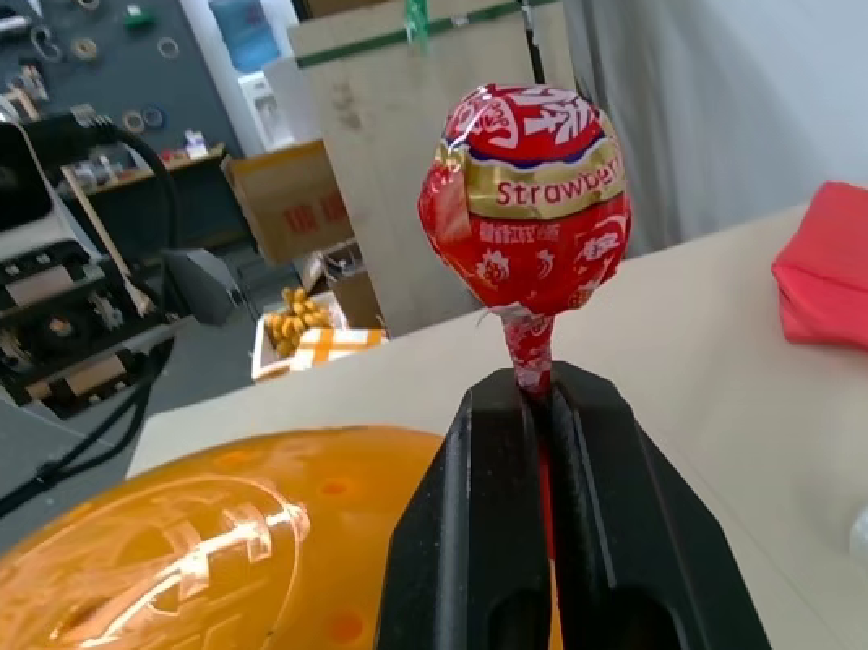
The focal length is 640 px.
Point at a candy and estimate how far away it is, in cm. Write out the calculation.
Location: (524, 198)
Edge pixels: (464, 96), (592, 294)
Span in pixels = sqrt((592 - 464)**2 + (294 - 96)**2) = 236 px
Physical span ~ 3.0 cm
Depth = focal length * physical span / span in pixels = 640 * 3.0 / 236 = 8.1 cm
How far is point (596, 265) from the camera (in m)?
0.080
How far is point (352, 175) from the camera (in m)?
0.919
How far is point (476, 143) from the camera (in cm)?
7.8
